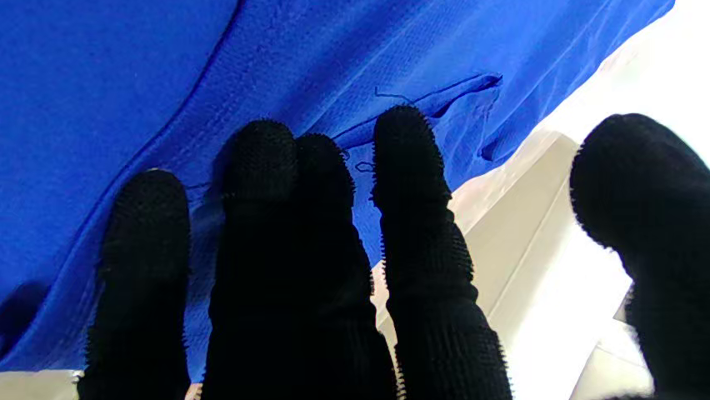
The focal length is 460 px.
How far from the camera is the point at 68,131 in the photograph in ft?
0.283

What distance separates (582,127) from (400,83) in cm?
48.3

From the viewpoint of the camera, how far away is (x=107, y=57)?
0.273 ft

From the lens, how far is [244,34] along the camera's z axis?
0.331ft

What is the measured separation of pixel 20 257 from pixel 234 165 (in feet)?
0.168

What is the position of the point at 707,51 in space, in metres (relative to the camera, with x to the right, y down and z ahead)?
(0.508, -0.216, 0.683)

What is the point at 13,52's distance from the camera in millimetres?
71

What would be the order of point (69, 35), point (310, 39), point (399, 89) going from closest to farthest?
1. point (69, 35)
2. point (310, 39)
3. point (399, 89)

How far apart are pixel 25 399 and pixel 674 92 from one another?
0.759 m

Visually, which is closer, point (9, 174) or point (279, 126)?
point (9, 174)

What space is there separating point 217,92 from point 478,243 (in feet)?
1.226

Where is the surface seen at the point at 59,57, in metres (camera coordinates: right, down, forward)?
(-0.053, -0.026, 0.077)

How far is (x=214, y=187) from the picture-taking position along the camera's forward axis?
0.123 meters

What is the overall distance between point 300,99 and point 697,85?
71.4cm

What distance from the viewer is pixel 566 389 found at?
0.385m

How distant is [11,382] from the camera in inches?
4.78

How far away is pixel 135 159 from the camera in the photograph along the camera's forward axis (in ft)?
0.332

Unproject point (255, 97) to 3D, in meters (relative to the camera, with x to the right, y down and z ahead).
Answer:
(-0.026, -0.026, 0.114)

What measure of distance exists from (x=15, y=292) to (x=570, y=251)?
44.2 cm

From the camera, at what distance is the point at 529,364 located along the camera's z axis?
0.387 meters

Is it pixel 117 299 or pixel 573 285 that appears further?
pixel 573 285

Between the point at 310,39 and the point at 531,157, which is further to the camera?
the point at 531,157

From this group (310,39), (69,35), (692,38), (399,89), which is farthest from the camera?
(692,38)
